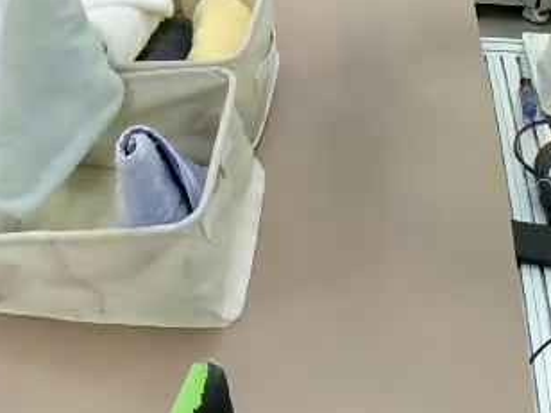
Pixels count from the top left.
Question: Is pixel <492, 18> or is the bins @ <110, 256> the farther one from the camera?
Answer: Pixel <492, 18>.

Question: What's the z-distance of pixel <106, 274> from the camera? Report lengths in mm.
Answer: 554mm.

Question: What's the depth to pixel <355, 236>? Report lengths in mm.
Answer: 651mm.

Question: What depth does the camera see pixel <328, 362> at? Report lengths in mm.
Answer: 558mm.

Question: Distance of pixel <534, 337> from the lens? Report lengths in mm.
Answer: 706mm.

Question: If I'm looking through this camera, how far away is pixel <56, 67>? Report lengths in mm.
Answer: 557mm.

